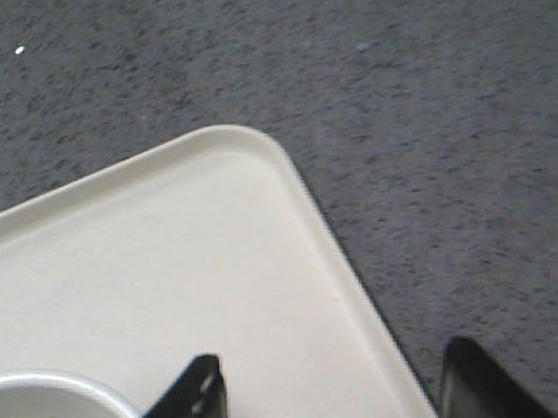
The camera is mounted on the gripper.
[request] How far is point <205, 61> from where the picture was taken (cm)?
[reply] 37.8 cm
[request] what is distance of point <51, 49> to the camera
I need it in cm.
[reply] 38.8 cm
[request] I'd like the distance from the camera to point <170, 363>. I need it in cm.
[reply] 30.0 cm
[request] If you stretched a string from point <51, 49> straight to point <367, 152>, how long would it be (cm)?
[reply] 18.0 cm
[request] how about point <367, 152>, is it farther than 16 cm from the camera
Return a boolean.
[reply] true
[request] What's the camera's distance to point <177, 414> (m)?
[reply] 0.092 m
